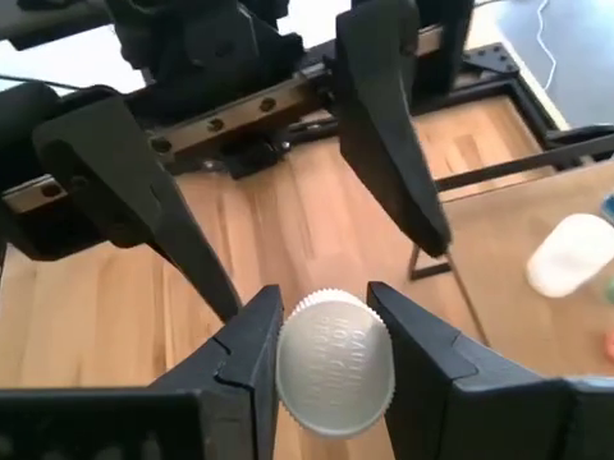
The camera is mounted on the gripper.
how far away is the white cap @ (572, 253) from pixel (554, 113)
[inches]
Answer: 14.6 in
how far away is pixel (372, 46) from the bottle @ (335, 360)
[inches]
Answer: 4.2 in
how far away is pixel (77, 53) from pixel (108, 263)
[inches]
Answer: 18.4 in
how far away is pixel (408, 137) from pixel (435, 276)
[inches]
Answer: 14.0 in
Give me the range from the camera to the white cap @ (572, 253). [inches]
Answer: 9.8 in
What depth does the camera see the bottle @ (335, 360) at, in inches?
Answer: 3.2 in
